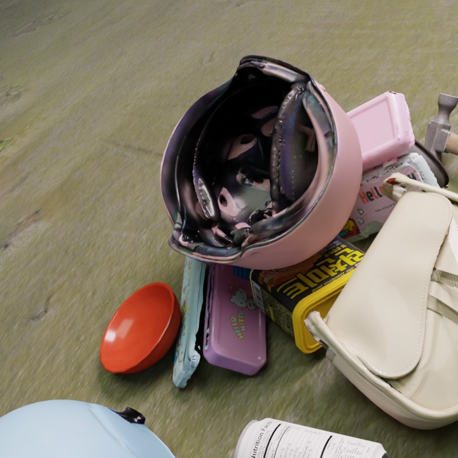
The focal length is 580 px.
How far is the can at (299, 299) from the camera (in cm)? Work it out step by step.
Endpoints: (346, 241), (297, 347)
Actual size ≈ 13.7 cm
Size in pixels = √((346 − 297)² + (347 − 241)²) = 117 px
Distance = focal length × actual size / size in pixels = 580 × 13.7 / 117 = 67.9 cm
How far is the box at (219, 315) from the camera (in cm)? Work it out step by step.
Endpoints: (185, 258), (185, 386)
Actual size ≈ 16.0 cm
Size in pixels = 386 − 258 = 128 px
Distance = focal length × actual size / size in pixels = 580 × 16.0 / 128 = 72.5 cm
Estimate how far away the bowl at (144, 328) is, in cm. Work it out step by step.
Endpoints: (172, 289), (105, 369)
Actual size ≈ 12.8 cm
Size in pixels = √((172 − 105)² + (369 − 289)²) = 104 px
Distance = focal length × actual size / size in pixels = 580 × 12.8 / 104 = 71.4 cm
